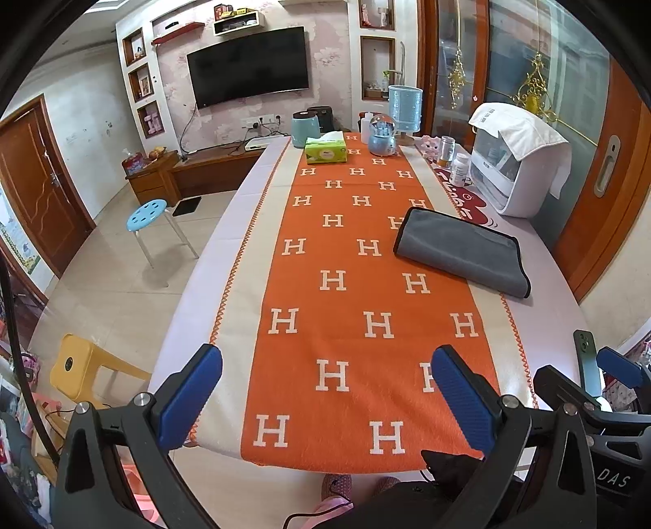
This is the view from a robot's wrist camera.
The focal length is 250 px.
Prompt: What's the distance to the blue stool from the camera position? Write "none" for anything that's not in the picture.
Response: About 48in from the camera.

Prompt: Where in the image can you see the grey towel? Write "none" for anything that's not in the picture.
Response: <464, 250>

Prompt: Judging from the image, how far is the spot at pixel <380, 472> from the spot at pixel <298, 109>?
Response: That's roughly 98in.

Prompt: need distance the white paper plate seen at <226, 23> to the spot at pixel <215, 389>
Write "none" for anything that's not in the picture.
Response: none

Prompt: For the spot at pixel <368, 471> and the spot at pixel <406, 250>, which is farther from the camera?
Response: The spot at pixel <406, 250>.

